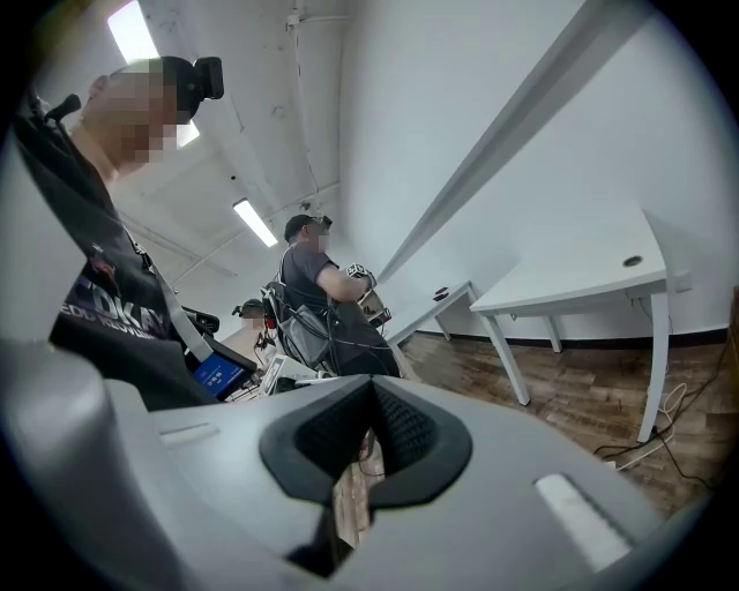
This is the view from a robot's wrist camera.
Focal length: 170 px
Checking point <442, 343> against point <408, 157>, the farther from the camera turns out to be point <442, 343>.
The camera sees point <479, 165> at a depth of 0.86m.
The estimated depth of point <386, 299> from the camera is 4.31m.
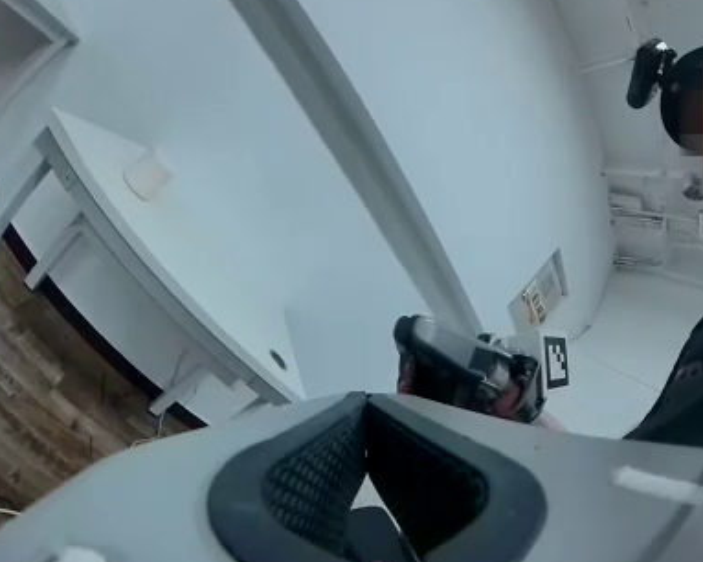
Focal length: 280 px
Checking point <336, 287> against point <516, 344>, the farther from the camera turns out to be point <336, 287>.
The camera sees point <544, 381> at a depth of 0.23m.
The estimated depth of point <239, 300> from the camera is 0.75m.
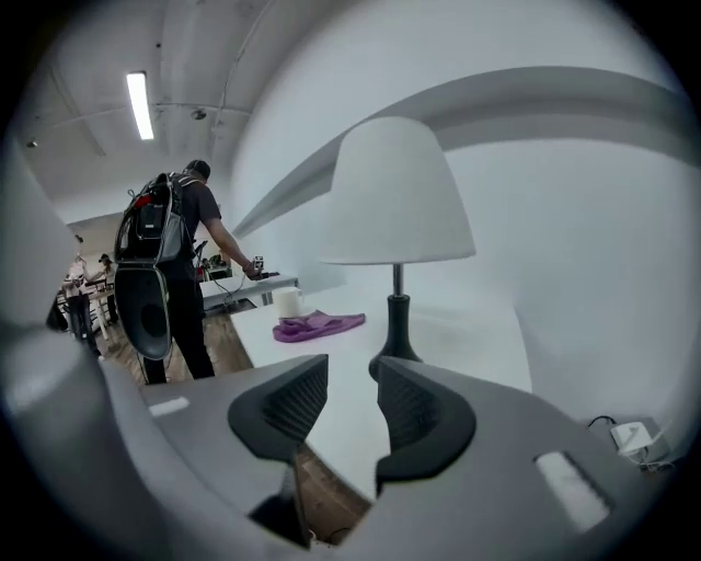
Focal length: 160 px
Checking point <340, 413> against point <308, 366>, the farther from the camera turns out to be point <340, 413>.
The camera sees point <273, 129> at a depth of 1.06m.
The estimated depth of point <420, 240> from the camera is 0.15m.
